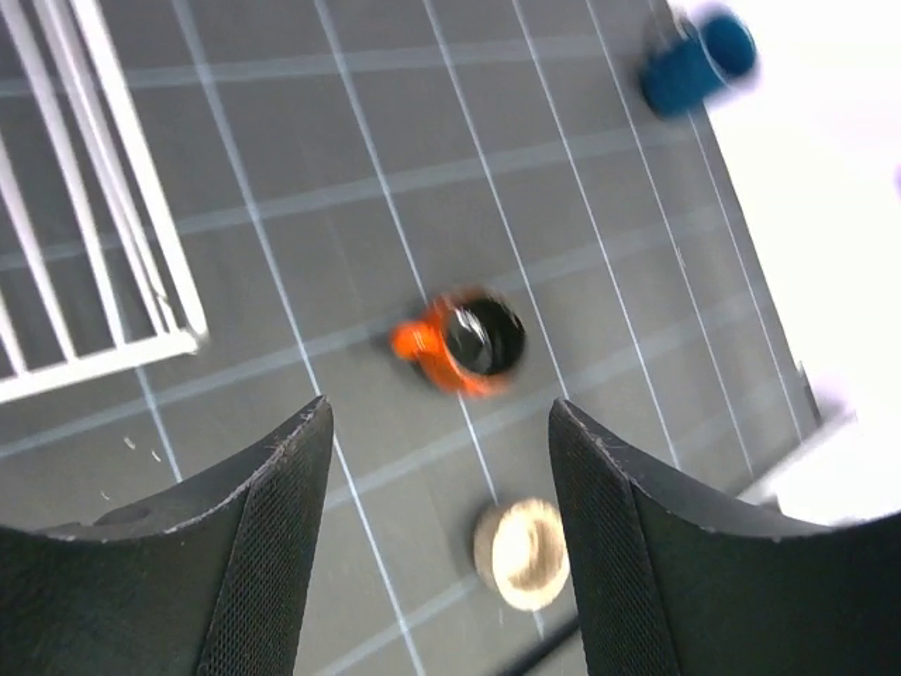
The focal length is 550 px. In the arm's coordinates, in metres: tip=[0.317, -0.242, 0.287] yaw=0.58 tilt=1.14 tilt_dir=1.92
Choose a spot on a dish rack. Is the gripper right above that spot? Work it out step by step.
Dish rack: at (148, 320)
Going straight down, the gripper lands at: (272, 440)
Offset right in the image ≈ -0.084 m
Offset up in the image ≈ 0.076 m
Image right, in the arm's axes = (cos(yaw), sin(yaw)) = (cos(0.58), sin(0.58)) = (0.836, 0.548)
Image up, in the arm's axes = (-sin(yaw), cos(yaw)) = (-0.548, 0.836)
Move = offset right * image right + offset up * image up = -0.084 * (0.836, 0.548) + 0.076 * (-0.548, 0.836) = (-0.112, 0.018) m
Target = tip + move = (0.317, -0.242) + (-0.112, 0.018) = (0.205, -0.224) m
Length of the move = sqrt((-0.112)^2 + 0.018^2) = 0.113 m
Lined up (within 0.02 m)? 0.113 >= 0.02, so no
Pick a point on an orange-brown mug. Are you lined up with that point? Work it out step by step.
Orange-brown mug: at (468, 341)
Going straight down, the gripper lands at: (272, 440)
Offset right in the image ≈ 0.145 m
Offset up in the image ≈ 0.079 m
Image right, in the arm's axes = (cos(yaw), sin(yaw)) = (cos(0.58), sin(0.58)) = (0.836, 0.548)
Image up, in the arm's axes = (-sin(yaw), cos(yaw)) = (-0.548, 0.836)
Move = offset right * image right + offset up * image up = 0.145 * (0.836, 0.548) + 0.079 * (-0.548, 0.836) = (0.078, 0.146) m
Target = tip + move = (0.317, -0.242) + (0.078, 0.146) = (0.395, -0.096) m
Length of the move = sqrt(0.078^2 + 0.146^2) = 0.166 m
Lined up (within 0.02 m)? 0.166 >= 0.02, so no
